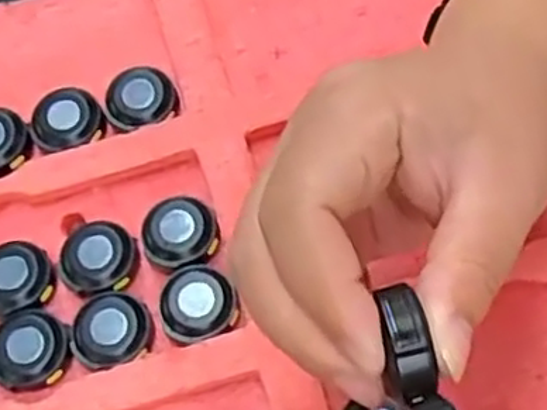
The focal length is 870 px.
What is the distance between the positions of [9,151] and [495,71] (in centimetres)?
21.6

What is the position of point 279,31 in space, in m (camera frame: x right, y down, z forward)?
(0.003, -0.076, 0.389)

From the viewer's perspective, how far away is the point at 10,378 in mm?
326

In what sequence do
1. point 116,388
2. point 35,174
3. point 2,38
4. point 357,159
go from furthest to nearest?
point 2,38 → point 35,174 → point 116,388 → point 357,159

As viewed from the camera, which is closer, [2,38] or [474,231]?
[474,231]

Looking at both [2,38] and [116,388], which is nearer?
[116,388]

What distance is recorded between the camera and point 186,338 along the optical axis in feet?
1.068

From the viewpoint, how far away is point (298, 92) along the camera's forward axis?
37.4 cm

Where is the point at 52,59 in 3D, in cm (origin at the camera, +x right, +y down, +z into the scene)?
(-9.9, -6.5, 40.2)

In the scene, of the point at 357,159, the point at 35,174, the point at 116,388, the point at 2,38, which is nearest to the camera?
the point at 357,159

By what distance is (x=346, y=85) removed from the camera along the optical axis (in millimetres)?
228

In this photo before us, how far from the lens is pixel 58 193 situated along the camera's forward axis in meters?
0.365

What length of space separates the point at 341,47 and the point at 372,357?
211mm

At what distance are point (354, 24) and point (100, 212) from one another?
137mm

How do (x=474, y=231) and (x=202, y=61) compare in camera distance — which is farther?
(x=202, y=61)

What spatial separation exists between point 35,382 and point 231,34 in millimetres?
168

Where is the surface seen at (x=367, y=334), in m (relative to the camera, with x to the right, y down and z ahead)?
(0.022, 0.030, 0.202)

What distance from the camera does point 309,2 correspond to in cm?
39.4

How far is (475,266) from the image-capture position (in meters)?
0.210

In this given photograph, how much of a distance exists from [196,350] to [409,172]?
5.16 inches

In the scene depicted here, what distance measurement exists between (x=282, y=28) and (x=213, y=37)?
0.101 feet

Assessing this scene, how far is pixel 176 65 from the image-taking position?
37.9 cm

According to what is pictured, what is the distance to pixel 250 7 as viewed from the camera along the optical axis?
39.5 centimetres
